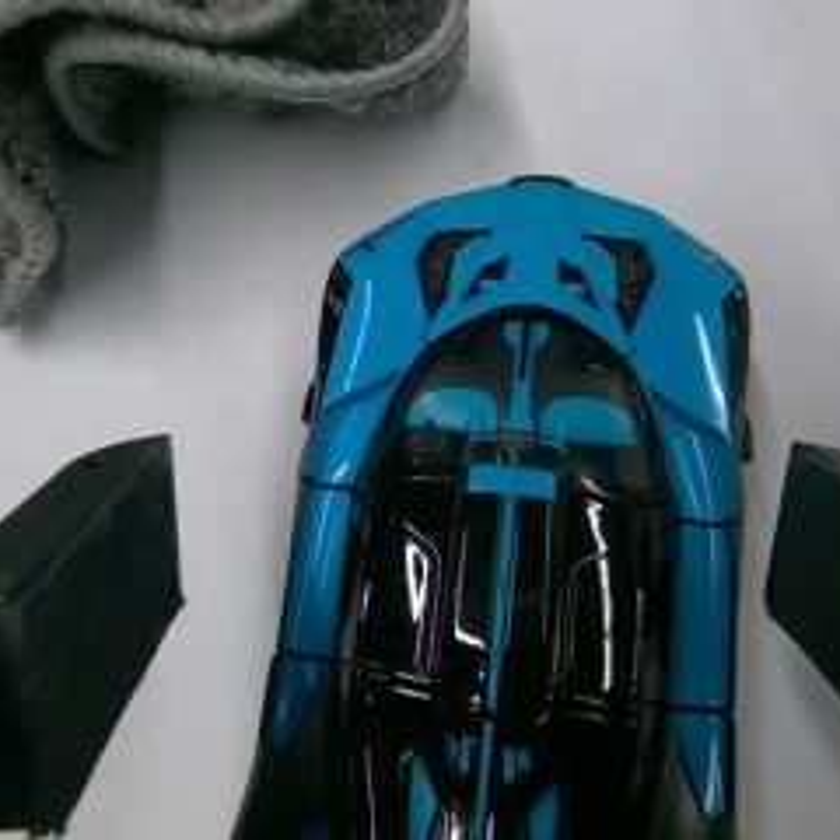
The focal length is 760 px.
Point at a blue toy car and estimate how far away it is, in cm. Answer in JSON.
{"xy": [498, 691], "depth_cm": 9.4}
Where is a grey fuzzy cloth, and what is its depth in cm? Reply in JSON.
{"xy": [19, 75], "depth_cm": 12.6}
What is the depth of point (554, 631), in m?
0.097
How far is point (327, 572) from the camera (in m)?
0.109
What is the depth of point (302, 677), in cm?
10.4
